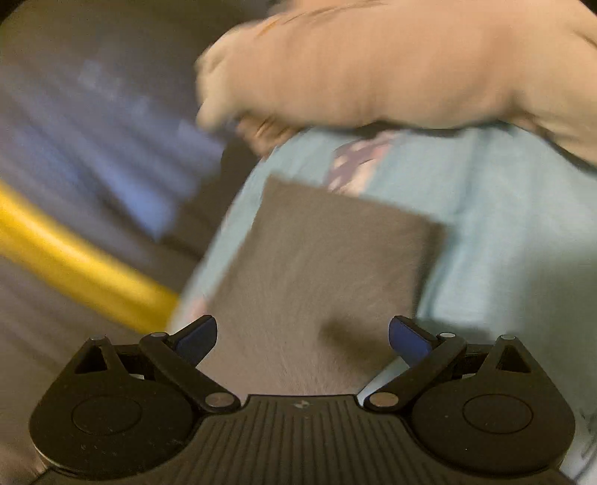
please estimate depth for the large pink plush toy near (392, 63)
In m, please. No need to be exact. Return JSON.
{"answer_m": 0.18}

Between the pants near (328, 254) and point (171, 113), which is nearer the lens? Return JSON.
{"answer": "pants near (328, 254)"}

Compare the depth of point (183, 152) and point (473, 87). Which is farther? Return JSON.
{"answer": "point (183, 152)"}

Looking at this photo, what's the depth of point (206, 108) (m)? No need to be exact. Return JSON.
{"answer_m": 0.42}

